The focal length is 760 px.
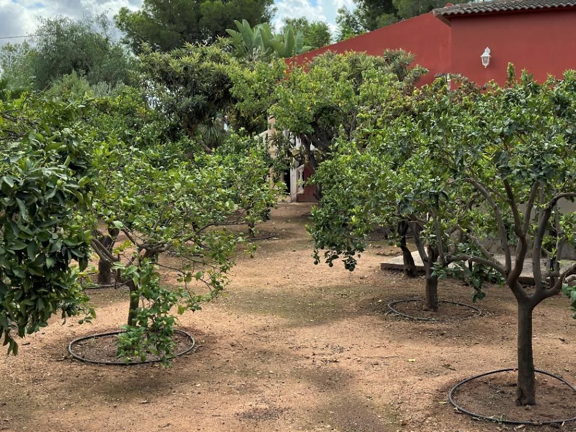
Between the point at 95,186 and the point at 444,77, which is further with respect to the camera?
the point at 444,77

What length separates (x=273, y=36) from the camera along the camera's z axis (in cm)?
2823

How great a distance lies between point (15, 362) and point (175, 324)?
5.03ft

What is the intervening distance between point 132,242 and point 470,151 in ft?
10.7

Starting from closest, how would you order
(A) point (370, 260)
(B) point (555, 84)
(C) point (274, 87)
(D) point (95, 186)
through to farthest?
(D) point (95, 186) < (B) point (555, 84) < (A) point (370, 260) < (C) point (274, 87)

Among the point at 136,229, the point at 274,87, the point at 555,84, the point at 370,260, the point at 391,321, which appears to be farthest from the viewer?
the point at 274,87

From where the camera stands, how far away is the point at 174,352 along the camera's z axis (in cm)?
761

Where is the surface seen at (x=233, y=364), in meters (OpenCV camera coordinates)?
(-0.52, 1.43, 7.51)

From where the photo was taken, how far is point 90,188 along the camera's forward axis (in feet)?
15.9

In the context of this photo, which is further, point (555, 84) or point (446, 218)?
point (446, 218)

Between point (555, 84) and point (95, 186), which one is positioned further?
point (555, 84)

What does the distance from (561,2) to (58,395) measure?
1630 cm

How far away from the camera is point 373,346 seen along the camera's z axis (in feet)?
26.6

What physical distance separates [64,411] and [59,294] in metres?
2.46

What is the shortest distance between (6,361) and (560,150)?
553 centimetres

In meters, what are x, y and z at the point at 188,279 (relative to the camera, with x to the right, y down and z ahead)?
(-0.85, 0.54, 6.70)

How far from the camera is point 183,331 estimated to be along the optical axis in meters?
8.58

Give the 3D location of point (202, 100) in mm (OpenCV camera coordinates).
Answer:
(-2115, -2881, 18918)

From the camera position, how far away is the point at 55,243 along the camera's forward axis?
4.02 metres

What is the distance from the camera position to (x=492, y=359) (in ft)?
24.7

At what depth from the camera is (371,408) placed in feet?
20.6

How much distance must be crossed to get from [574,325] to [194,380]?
4.56 m

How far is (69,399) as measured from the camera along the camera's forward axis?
6.61 meters
